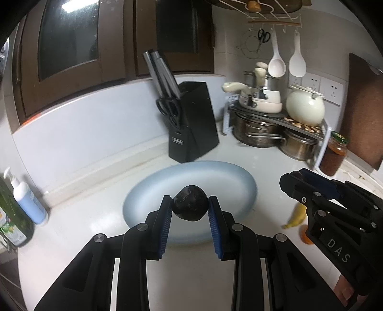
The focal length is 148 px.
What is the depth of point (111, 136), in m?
0.363
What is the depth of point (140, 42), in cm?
32.6
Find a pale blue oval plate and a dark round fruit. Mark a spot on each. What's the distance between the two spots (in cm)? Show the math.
Pale blue oval plate: at (215, 181), depth ≈ 36.8 cm
Dark round fruit: at (190, 206), depth ≈ 10.8 cm
Offset across the image ≈ 6.7 cm
Depth offset = 36.8 - 10.8 = 26.0 cm
Distance = √(offset across the image² + depth offset²) = √(6.7² + 26.0²) = 26.8 cm
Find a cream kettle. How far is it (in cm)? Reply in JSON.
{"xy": [305, 110], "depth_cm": 34.7}
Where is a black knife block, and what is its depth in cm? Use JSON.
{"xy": [191, 133], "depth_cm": 39.4}
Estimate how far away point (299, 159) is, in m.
0.432
